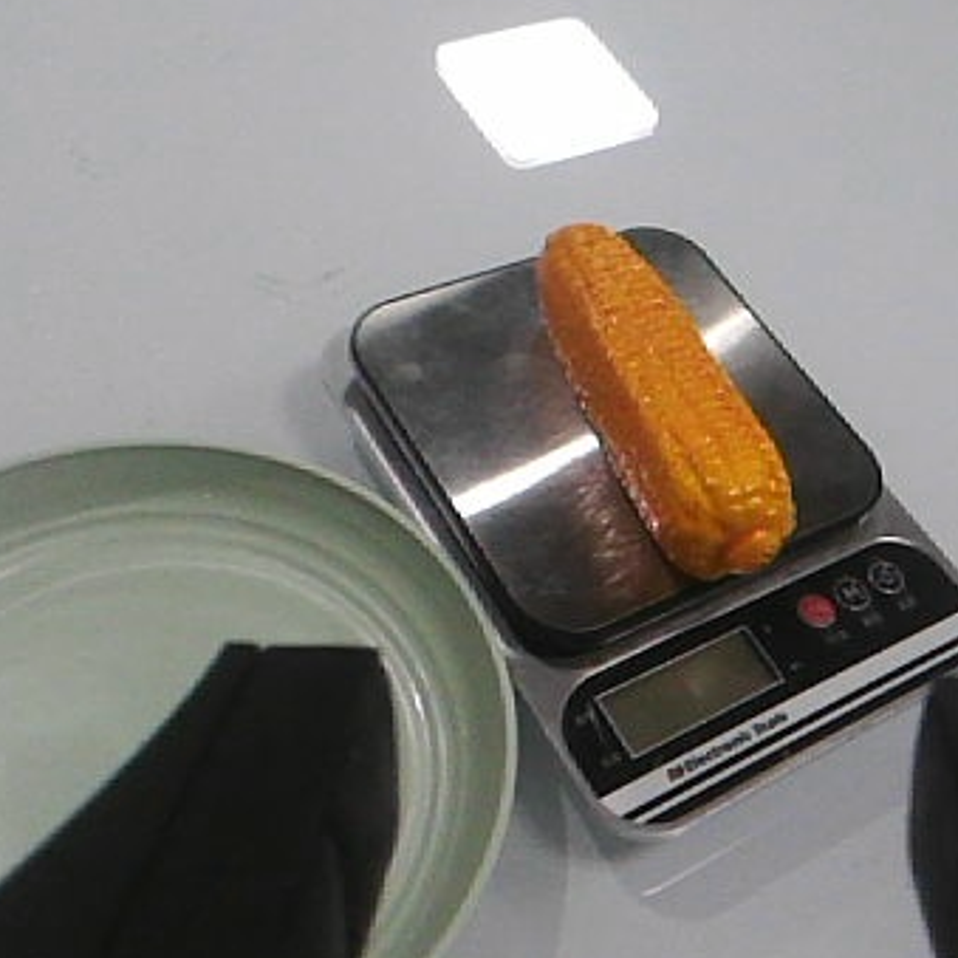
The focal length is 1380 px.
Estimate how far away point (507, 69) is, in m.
0.61
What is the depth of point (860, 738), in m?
0.43
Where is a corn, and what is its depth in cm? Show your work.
Location: (696, 456)
Endpoints: (599, 433), (719, 364)
Apparent span = √((719 − 599)² + (433 − 364)²) = 138 px
Actual span ≈ 4.2 cm
Depth = focal length × actual span / apparent span = 1380 × 4.2 / 138 = 42.0 cm
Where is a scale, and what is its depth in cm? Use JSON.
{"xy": [676, 688], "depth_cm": 39.9}
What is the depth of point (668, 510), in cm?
38.9
